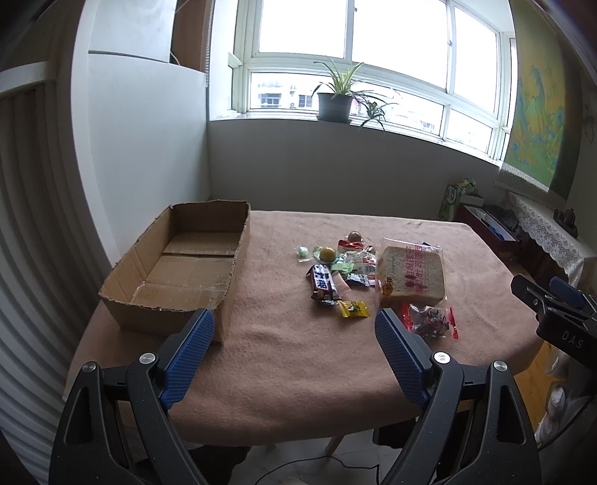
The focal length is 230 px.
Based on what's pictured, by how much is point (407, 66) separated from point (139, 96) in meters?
1.797

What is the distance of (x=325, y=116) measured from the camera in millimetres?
789

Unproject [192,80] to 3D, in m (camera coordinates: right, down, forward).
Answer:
(-0.325, -0.534, 0.534)

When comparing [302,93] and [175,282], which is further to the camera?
[302,93]

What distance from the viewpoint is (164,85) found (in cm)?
39.4

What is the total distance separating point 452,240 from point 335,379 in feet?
1.505

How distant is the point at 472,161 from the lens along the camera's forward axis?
841mm

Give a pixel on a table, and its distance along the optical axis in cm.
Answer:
(291, 358), 23.0 cm

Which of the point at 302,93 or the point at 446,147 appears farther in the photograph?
the point at 302,93

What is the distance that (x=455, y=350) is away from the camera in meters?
0.229

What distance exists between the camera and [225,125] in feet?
2.501

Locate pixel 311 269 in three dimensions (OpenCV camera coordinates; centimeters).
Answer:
(2.6, 3.3, 33.8)

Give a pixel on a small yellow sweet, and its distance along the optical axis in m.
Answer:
(353, 309), 0.281 m

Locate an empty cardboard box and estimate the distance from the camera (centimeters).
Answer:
[179,269], 33.5 centimeters

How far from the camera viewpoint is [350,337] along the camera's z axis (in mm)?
257

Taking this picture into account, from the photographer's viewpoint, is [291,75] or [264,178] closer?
[264,178]

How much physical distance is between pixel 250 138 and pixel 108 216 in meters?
0.640

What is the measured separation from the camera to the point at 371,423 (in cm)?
18.3

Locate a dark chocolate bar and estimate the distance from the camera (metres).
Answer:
(324, 286), 0.304 metres

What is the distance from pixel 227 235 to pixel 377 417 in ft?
1.245

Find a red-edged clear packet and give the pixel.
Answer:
(429, 320)

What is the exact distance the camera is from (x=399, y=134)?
31.40 inches
